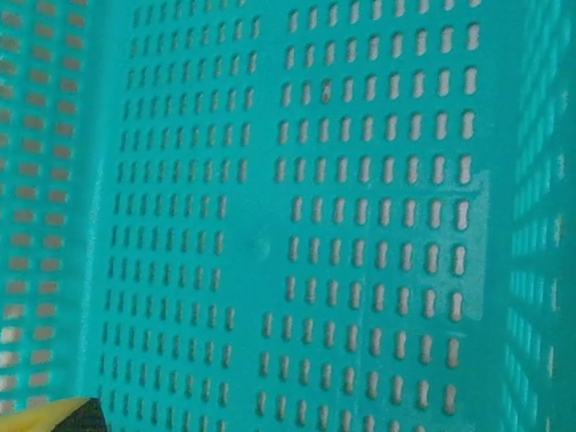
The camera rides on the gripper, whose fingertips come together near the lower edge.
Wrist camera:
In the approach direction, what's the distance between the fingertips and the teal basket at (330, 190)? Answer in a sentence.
Measured along the approach axis, the fingertips are short of the teal basket at (330, 190) by 9.8 centimetres.
